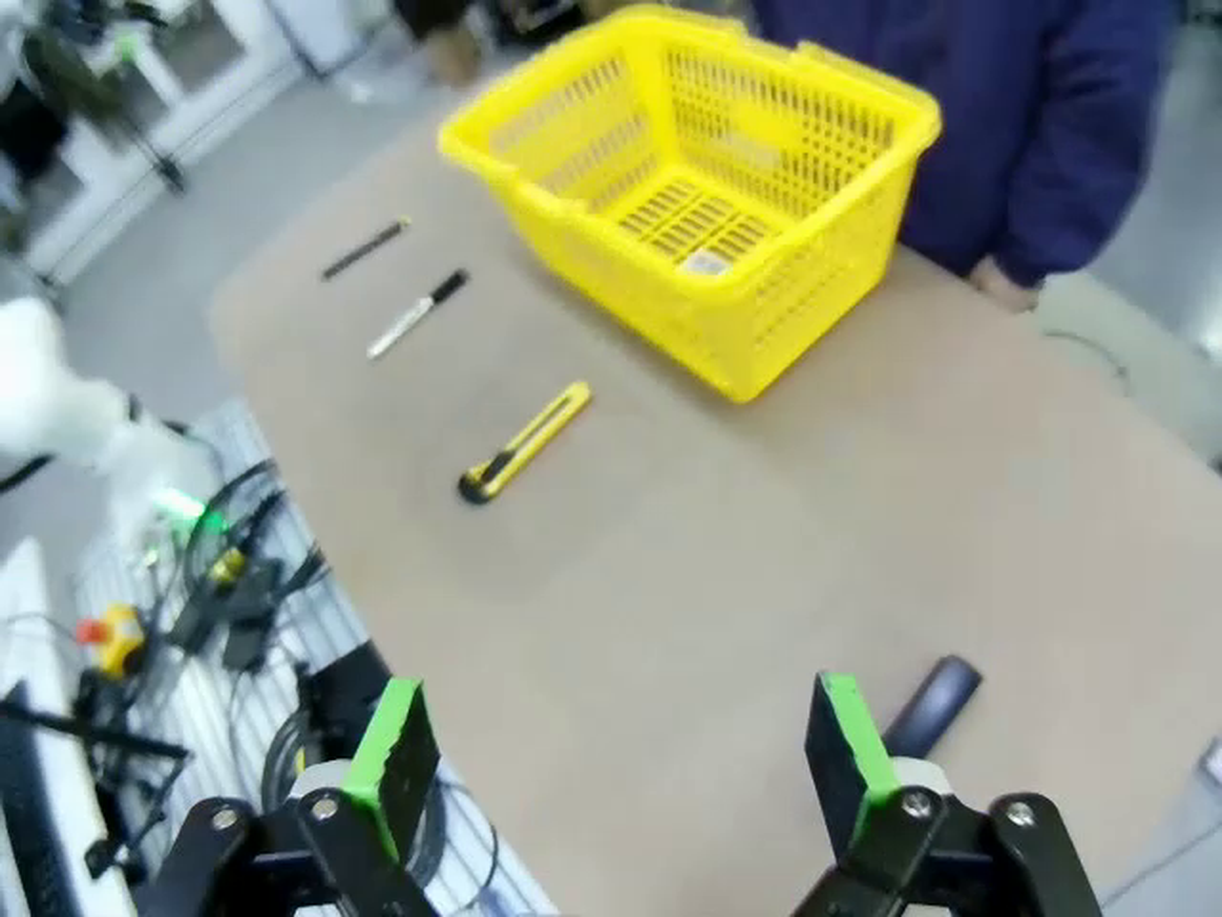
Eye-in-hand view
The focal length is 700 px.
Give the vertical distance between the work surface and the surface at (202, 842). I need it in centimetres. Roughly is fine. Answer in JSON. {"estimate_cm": 40}
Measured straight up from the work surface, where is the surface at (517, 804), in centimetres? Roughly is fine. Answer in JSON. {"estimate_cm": 0}
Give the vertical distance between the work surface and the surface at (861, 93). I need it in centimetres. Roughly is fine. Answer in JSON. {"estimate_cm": 18}
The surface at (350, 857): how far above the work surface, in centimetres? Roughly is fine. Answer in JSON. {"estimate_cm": 40}
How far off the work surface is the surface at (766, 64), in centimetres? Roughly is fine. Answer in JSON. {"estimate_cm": 17}
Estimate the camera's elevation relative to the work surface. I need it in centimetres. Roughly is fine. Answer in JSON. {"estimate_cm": 48}
